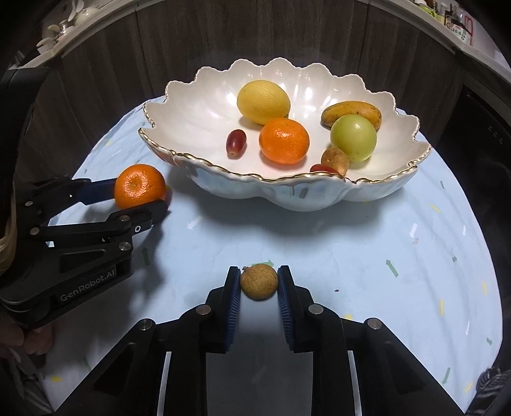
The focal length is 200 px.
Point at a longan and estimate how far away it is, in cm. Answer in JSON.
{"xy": [259, 282], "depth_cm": 11.0}
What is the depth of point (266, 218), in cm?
15.3
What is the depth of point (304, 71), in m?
0.236
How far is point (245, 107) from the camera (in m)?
0.191
